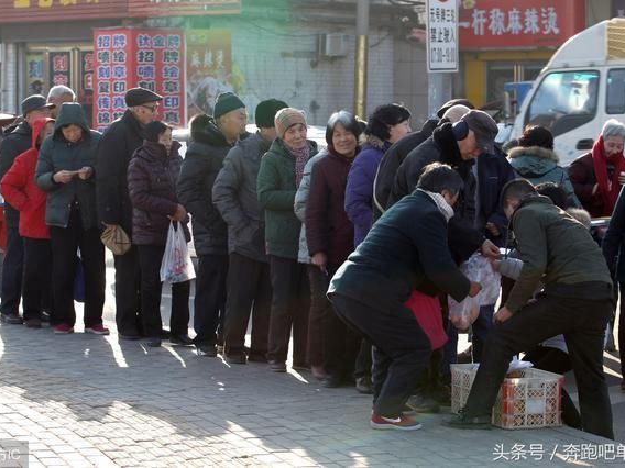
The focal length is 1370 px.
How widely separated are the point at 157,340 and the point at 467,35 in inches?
712

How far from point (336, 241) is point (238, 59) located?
1872 centimetres

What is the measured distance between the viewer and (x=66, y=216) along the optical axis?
35.8 ft

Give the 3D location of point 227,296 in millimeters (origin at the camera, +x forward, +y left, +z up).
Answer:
(10101, 630, -459)

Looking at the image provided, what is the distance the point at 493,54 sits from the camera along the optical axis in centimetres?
2804

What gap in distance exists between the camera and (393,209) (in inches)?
290

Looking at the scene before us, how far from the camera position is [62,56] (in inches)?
1146

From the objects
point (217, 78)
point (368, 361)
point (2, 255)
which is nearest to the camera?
point (368, 361)

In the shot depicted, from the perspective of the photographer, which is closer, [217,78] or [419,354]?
[419,354]

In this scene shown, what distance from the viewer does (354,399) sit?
8.55 metres

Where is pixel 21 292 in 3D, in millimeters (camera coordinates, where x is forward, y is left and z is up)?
(11746, 2501, -506)

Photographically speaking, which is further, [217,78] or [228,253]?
[217,78]

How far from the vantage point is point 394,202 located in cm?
810

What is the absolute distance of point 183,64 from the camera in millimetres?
26715

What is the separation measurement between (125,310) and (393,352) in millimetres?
3936

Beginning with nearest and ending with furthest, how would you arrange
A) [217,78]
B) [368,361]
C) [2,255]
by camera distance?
[368,361] → [2,255] → [217,78]

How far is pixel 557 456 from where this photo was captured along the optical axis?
696 cm

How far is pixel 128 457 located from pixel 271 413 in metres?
1.32

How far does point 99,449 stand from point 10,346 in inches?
143

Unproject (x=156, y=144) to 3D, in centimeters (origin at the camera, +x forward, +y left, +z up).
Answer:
(1040, 119, 68)

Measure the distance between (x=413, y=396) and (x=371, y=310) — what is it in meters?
0.98

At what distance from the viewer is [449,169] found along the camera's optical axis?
24.3ft
